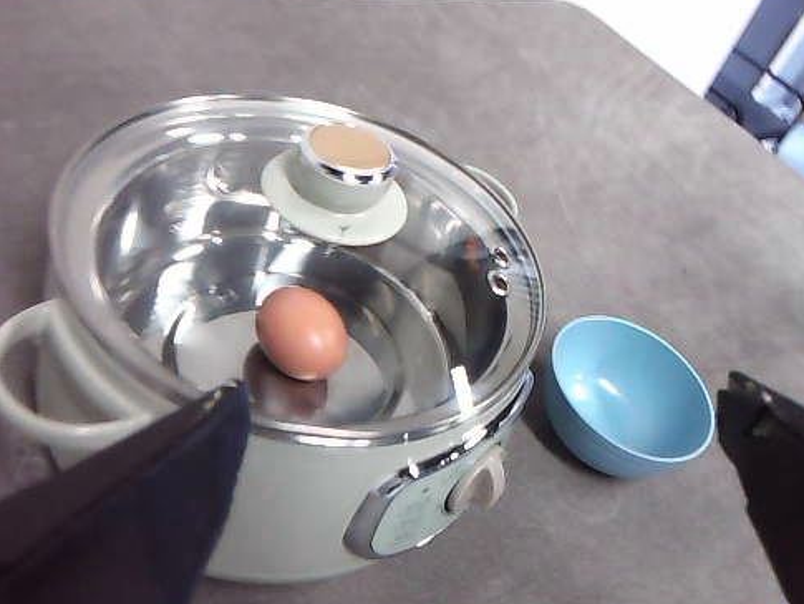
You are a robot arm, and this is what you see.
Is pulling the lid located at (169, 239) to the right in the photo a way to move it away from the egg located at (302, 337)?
no

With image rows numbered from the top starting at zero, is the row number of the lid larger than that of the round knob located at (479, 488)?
no

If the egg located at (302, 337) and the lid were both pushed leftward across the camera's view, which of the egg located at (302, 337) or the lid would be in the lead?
the lid

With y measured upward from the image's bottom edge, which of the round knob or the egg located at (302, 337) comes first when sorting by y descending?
the egg

